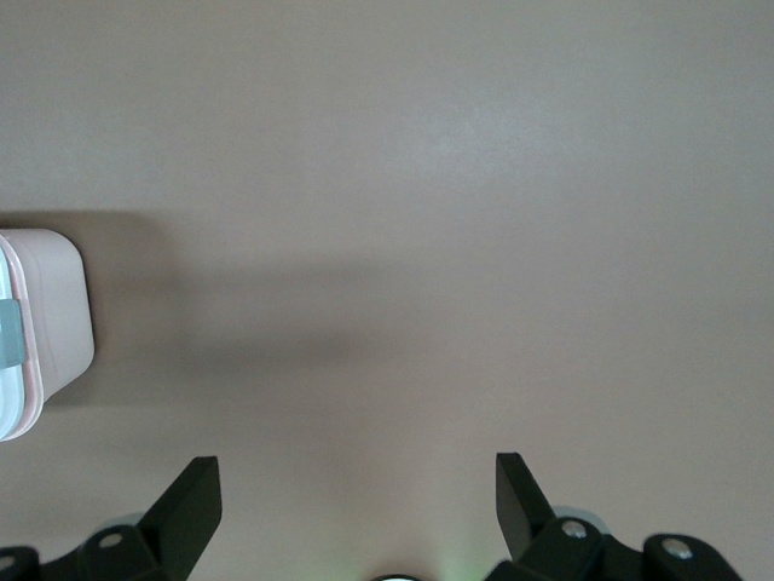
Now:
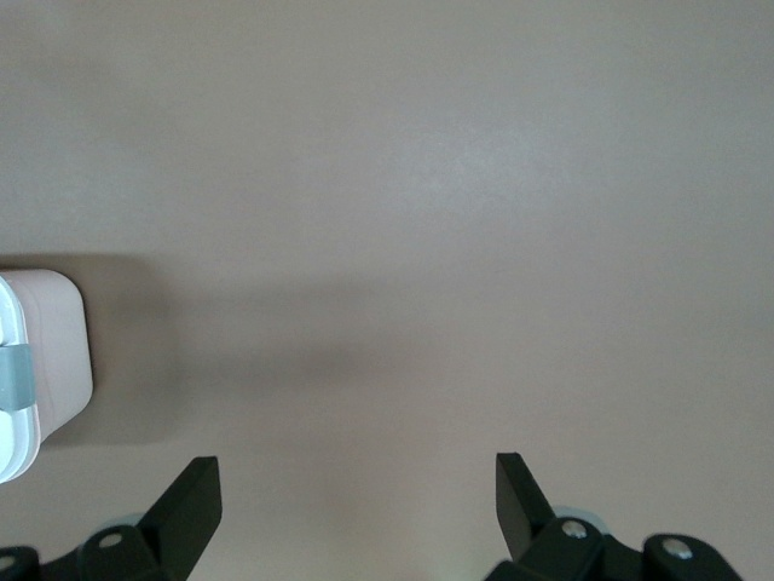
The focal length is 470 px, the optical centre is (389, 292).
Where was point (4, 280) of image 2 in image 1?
[3, 237]
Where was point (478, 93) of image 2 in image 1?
[490, 52]
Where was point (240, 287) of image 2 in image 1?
[242, 250]
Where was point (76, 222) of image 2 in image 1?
[75, 180]
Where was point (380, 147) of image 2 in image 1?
[387, 107]
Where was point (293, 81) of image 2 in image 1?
[298, 36]
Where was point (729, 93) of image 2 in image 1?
[751, 55]
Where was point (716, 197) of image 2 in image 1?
[730, 165]
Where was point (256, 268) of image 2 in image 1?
[260, 230]
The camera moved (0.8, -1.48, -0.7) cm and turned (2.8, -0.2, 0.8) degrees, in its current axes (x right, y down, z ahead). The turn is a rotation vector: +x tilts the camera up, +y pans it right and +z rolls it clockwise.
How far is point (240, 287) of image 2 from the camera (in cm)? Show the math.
In image 1: (242, 250)
Lens distortion: small
Corrected for the turn = (242, 250) rotated by (-2.8, 0.2, -0.8) degrees = (244, 275)
Shift in y = 275 - 287 = -12 px
Pixels from centre = 275 - 292 = -17 px
Depth = (focal length * move down - pixels from centre * move ahead) / shift = (470 * (-1.48) - (-17) * (-0.7)) / (-12) = (-695.6 - 11.9) / (-12) = -707.5 / (-12) = 59.0 cm
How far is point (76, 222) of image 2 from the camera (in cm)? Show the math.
In image 1: (75, 180)
Lens distortion: small
Corrected for the turn = (75, 180) rotated by (-2.8, 0.2, -0.8) degrees = (79, 209)
Shift in y = 209 - 222 = -13 px
Pixels from centre = 209 - 292 = -83 px
Depth = (focal length * move down - pixels from centre * move ahead) / shift = (470 * (-1.48) - (-83) * (-0.7)) / (-13) = (-695.6 - 58.1) / (-13) = -753.7 / (-13) = 58.0 cm
